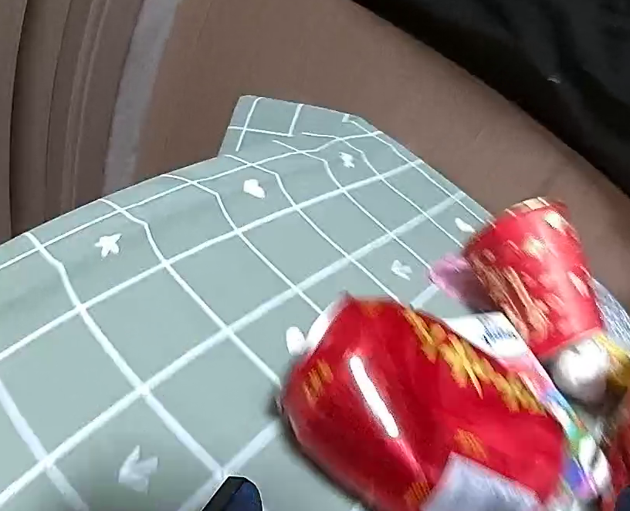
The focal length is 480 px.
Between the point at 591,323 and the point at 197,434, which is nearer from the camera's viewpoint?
the point at 197,434

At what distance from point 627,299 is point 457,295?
180mm

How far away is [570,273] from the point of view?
231mm

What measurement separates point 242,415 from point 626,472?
18.6cm

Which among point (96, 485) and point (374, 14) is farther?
point (374, 14)

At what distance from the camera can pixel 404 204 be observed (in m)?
0.346

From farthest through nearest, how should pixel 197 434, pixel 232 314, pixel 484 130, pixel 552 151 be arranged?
1. pixel 484 130
2. pixel 552 151
3. pixel 232 314
4. pixel 197 434

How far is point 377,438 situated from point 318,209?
0.591ft

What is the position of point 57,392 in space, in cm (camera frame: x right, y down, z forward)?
(-10.0, 4.4, 15.5)

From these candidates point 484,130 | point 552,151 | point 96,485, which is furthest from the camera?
point 484,130

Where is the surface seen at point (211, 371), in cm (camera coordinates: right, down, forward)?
(-4.3, 4.5, 18.7)

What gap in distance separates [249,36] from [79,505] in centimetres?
49.1

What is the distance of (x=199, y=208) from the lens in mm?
255

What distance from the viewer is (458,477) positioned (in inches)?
5.29

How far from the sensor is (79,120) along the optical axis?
1.812 feet

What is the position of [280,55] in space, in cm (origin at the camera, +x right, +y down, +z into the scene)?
(-4.7, -21.5, 48.0)

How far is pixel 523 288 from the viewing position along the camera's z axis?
0.240 metres

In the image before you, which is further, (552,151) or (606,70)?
(552,151)

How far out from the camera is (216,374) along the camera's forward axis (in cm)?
18.6

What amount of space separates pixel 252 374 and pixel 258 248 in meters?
0.079

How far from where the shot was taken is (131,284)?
203 millimetres

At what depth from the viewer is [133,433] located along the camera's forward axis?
155mm

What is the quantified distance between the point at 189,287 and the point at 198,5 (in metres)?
0.468
